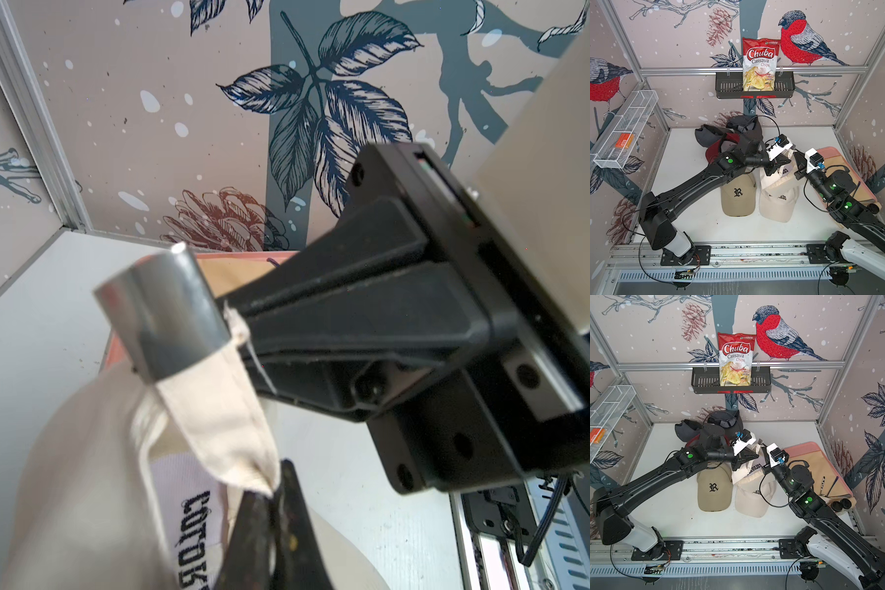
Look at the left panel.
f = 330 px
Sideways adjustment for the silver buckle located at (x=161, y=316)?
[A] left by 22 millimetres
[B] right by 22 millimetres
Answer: A
